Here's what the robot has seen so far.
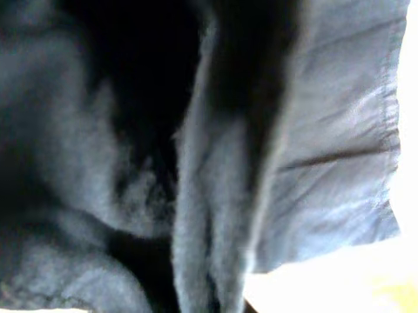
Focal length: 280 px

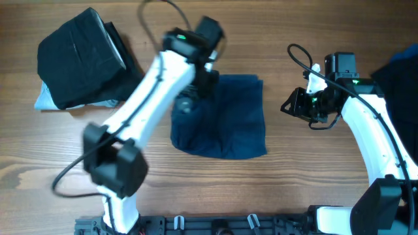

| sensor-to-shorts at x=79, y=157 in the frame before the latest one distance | 0.210 m |
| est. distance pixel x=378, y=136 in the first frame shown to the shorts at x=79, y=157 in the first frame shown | 0.250 m |
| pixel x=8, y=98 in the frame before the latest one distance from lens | 0.186 m |
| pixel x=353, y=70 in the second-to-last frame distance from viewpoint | 0.231 m |
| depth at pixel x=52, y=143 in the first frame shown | 0.202 m |
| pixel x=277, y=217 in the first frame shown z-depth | 0.271 m |
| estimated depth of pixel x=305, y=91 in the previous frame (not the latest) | 0.231 m |
